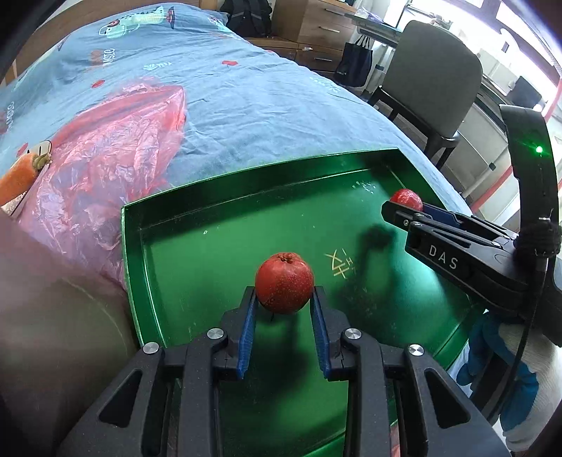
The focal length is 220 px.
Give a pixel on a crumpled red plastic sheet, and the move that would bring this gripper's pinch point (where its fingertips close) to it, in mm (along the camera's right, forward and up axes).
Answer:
(116, 165), offset (-146, 10, 98)

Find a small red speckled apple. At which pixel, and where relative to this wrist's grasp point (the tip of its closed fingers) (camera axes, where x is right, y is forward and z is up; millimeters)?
(283, 287), offset (1, -30, 11)

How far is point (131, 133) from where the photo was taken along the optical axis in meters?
0.193

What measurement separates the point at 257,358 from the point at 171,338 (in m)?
0.061

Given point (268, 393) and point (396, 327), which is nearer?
point (268, 393)

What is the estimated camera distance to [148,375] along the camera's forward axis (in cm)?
5.0

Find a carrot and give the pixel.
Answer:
(18, 178)

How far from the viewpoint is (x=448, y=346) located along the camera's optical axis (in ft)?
0.451

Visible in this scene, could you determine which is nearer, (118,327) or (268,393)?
(118,327)

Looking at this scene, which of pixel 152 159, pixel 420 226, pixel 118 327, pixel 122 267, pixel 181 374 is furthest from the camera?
pixel 152 159

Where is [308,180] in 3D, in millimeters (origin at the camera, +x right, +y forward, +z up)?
(27, 208, 56)

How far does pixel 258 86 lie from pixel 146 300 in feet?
1.178

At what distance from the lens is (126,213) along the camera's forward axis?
0.130m

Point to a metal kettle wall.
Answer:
[53,316]

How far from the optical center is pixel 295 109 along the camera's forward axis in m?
0.273

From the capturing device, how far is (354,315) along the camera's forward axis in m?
0.152

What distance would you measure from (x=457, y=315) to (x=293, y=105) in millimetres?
349

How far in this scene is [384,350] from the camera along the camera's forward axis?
0.231ft

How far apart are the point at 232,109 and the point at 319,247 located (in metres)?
0.220

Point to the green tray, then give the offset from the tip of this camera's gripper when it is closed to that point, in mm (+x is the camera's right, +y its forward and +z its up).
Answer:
(183, 214), offset (-83, 37, 53)

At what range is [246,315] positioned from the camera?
0.091m

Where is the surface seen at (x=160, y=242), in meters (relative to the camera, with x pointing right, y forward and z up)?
(-0.098, 0.154, -0.004)
